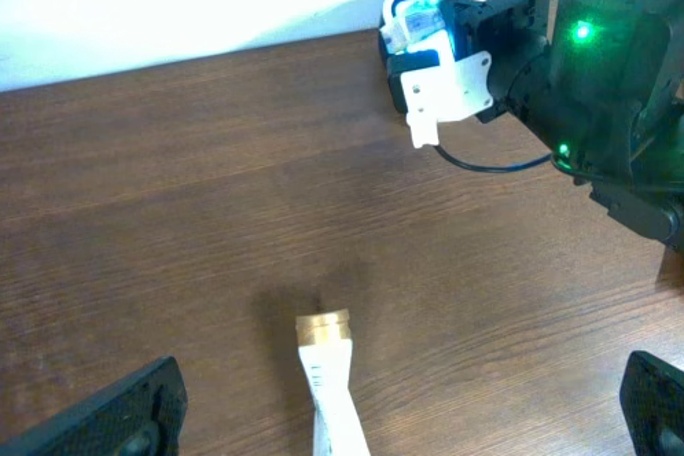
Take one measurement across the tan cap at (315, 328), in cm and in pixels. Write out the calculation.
True size ~ 4.4 cm
Opposite edges: (296, 332), (347, 324)
Apparent size = sqrt((347 - 296)**2 + (332 - 324)**2) = 52 px
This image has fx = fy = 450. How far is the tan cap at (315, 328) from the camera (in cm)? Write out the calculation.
Depth = focal length * true size / apparent size = 450 * 4.4 / 52 = 38.1 cm
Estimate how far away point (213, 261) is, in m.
0.443
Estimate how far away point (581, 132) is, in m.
0.283
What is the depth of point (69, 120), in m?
0.461
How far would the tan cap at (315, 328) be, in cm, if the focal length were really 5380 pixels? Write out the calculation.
Depth = focal length * true size / apparent size = 5380 * 4.4 / 52 = 455.2 cm
